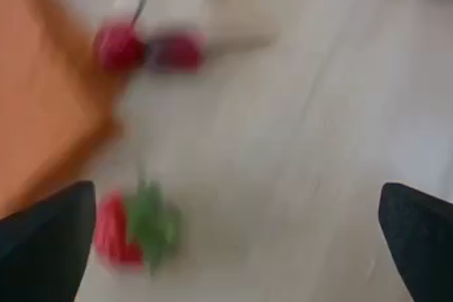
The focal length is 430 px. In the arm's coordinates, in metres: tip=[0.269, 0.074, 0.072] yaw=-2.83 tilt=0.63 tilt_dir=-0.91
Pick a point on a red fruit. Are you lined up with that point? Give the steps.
Red fruit: pixel (121, 253)
Where the gripper would land if lowered straight down: (268, 211)
Error right in the picture ≈ -0.055 m
Error up in the picture ≈ -0.016 m
Picture right, in the arm's axes = (cos(yaw), sin(yaw)) = (cos(-2.83), sin(-2.83)) = (-0.952, -0.307)
Picture up, in the arm's axes = (-sin(yaw), cos(yaw)) = (0.307, -0.952)
Move = error right * picture right + error up * picture up = -0.055 * (-0.952, -0.307) + (-0.016) * (0.307, -0.952) = (0.047, 0.032) m
New position = tip + move = (0.269, 0.074) + (0.047, 0.032) = (0.316, 0.106) m
Length of the move = sqrt(0.047^2 + 0.032^2) = 0.057 m
Lined up (within 0.02 m)? 0.057 >= 0.02, so no
